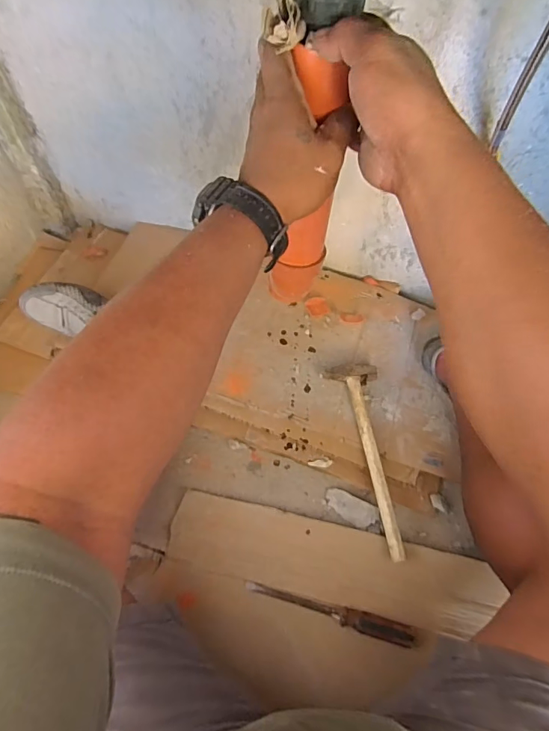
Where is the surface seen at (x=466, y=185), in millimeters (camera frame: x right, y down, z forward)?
(112, -105, 255)

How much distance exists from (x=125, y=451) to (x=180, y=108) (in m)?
0.681

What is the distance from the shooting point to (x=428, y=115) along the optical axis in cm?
26.1

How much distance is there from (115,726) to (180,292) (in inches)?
16.06

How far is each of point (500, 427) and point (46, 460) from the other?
241 millimetres

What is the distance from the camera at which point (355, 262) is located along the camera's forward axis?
2.871 ft

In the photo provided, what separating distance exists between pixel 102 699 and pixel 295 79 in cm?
38.5

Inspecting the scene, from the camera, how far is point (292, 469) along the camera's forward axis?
28.99 inches

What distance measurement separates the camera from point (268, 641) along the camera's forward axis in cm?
58.9

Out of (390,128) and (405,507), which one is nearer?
(390,128)

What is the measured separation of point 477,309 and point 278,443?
0.513m

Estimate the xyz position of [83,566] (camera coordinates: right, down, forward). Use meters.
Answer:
(-0.089, 0.093, 0.202)

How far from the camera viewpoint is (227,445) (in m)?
0.743

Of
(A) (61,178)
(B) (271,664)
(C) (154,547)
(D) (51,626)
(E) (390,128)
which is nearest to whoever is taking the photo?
(D) (51,626)

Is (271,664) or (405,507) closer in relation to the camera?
(271,664)

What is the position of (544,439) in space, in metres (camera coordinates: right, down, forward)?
(0.138, 0.038, 0.222)

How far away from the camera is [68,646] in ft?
0.585

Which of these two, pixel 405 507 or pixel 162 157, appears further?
pixel 162 157

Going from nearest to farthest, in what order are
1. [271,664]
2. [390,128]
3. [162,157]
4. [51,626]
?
[51,626], [390,128], [271,664], [162,157]

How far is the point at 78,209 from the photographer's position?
97.5cm

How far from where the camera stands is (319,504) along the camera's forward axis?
0.701 meters

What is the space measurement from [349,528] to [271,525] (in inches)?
4.67

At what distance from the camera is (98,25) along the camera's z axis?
641 mm
